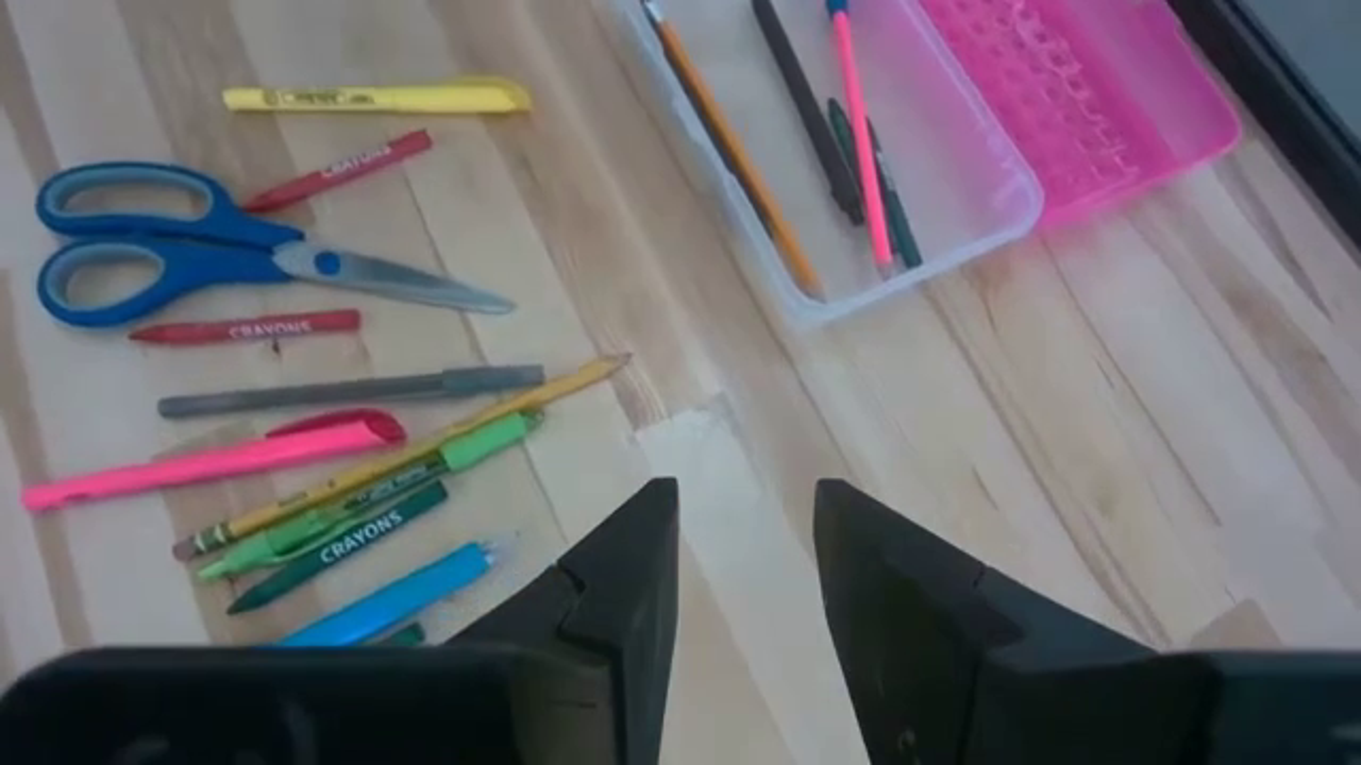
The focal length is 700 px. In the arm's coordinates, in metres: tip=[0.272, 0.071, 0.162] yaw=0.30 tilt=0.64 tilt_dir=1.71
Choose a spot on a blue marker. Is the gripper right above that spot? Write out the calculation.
Blue marker: pixel (432, 583)
Spot straight below the gripper: (654, 552)
Offset right in the picture ≈ -0.085 m
Offset up in the picture ≈ -0.012 m
Picture right, in the arm's axes = (cos(yaw), sin(yaw)) = (cos(0.30), sin(0.30)) = (0.955, 0.296)
Picture up, in the arm's axes = (-sin(yaw), cos(yaw)) = (-0.296, 0.955)
Move = offset right × picture right + offset up × picture up = -0.085 × (0.955, 0.296) + (-0.012) × (-0.296, 0.955) = (-0.078, -0.037) m
Goal = tip + move = (0.272, 0.071) + (-0.078, -0.037) = (0.194, 0.034) m
Distance to move = √((-0.078)² + (-0.037)²) = 0.086 m
Lined up (within 0.02 m)? 0.086 ≥ 0.02, so no
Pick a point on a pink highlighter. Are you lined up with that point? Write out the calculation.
Pink highlighter: pixel (347, 432)
Spot straight below the gripper: (654, 552)
Offset right in the picture ≈ -0.123 m
Offset up in the picture ≈ 0.044 m
Picture right, in the arm's axes = (cos(yaw), sin(yaw)) = (cos(0.30), sin(0.30)) = (0.955, 0.296)
Picture up, in the arm's axes = (-sin(yaw), cos(yaw)) = (-0.296, 0.955)
Move = offset right × picture right + offset up × picture up = -0.123 × (0.955, 0.296) + 0.044 × (-0.296, 0.955) = (-0.130, 0.006) m
Goal = tip + move = (0.272, 0.071) + (-0.130, 0.006) = (0.142, 0.077) m
Distance to move = √((-0.130)² + 0.006²) = 0.130 m
Lined up (within 0.02 m)? 0.130 ≥ 0.02, so no
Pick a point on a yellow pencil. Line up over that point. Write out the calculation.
Yellow pencil: pixel (224, 532)
Spot straight below the gripper: (654, 552)
Offset right in the picture ≈ -0.165 m
Offset up in the picture ≈ 0.006 m
Picture right, in the arm's axes = (cos(yaw), sin(yaw)) = (cos(0.30), sin(0.30)) = (0.955, 0.296)
Picture up, in the arm's axes = (-sin(yaw), cos(yaw)) = (-0.296, 0.955)
Move = offset right × picture right + offset up × picture up = -0.165 × (0.955, 0.296) + 0.006 × (-0.296, 0.955) = (-0.159, -0.043) m
Goal = tip + move = (0.272, 0.071) + (-0.159, -0.043) = (0.113, 0.028) m
Distance to move = √((-0.159)² + (-0.043)²) = 0.165 m
Lined up already (within 0.02 m)? 0.165 ≥ 0.02, so no
